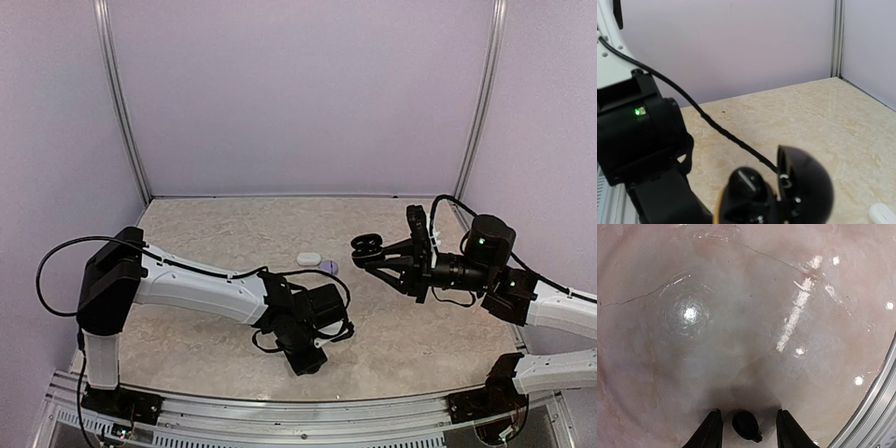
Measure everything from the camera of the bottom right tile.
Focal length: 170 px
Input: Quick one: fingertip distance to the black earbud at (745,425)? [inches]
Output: 0.2
